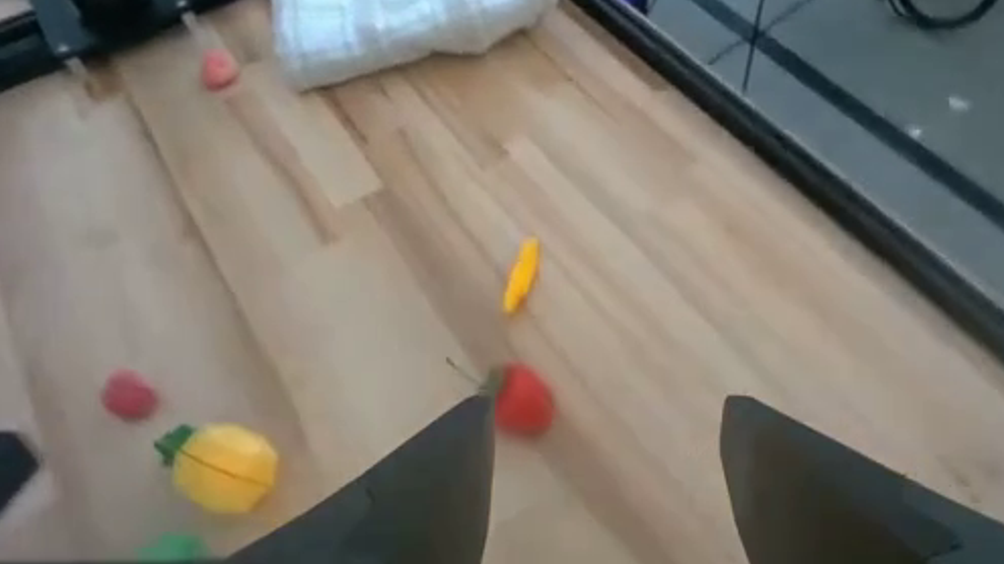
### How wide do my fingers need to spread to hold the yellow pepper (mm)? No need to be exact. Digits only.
56

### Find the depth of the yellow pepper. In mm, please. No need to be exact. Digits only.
355

